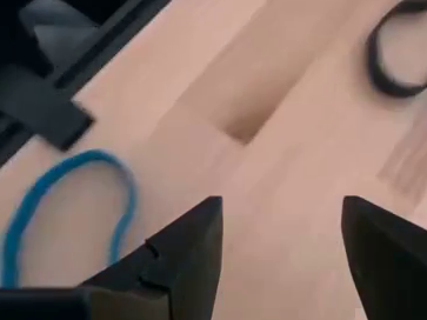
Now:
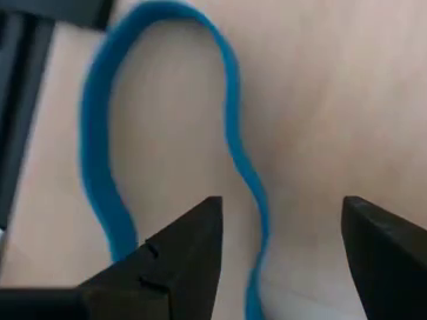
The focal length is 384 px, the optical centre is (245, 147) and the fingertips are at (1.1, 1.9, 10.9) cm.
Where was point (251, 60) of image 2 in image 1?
[147, 203]
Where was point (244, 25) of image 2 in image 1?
[151, 180]
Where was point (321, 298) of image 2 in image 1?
out of view
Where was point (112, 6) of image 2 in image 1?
[75, 140]
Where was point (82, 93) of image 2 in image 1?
[33, 183]
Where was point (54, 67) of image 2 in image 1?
[14, 161]
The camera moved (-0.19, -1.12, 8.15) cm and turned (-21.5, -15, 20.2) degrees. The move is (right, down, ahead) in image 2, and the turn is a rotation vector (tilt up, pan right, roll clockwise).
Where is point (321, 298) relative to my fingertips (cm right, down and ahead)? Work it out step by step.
Match in image 1: out of view, so can't triangulate
Depth by eye: about 12.0 cm
Right of the camera = (x - centre x) * depth / focal length = (321 - 245) * 12.0 / 384 = 2.4 cm
Down from the camera = (y - centre y) * depth / focal length = (298 - 147) * 12.0 / 384 = 4.7 cm
Offset = (right, down, depth) - fingertips = (2.4, 4.7, 12.0) - (1.1, 1.9, 10.9) = (1.3, 2.8, 1.1) cm
Between the fingers? no
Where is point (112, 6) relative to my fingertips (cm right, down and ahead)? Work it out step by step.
Match in image 1: (75, 140)
Lens distortion: small
Corrected for the turn = (75, 140) rotated by (21.5, 15, -20.2) degrees = (161, 39)
Disparity in x = 161 - 112 = 49 px
Pixels from centre = 161 - 245 = -84 px
Depth = (focal length * move right - pixels from centre * move ahead) / disparity = (384 * (-0.19) - (-84) * 8.15) / 49 = (-72.96 - (-684.6)) / 49 = 611.64 / 49 = 12.5 cm
Right of the camera = (x - centre x) * depth / focal length = (112 - 245) * 12.5 / 384 = -4.3 cm
Down from the camera = (y - centre y) * depth / focal length = (6 - 147) * 12.5 / 384 = -4.6 cm
Offset = (right, down, depth) - fingertips = (-4.3, -4.6, 12.5) - (1.1, 1.9, 10.9) = (-5.4, -6.5, 1.6) cm
Between the fingers? no
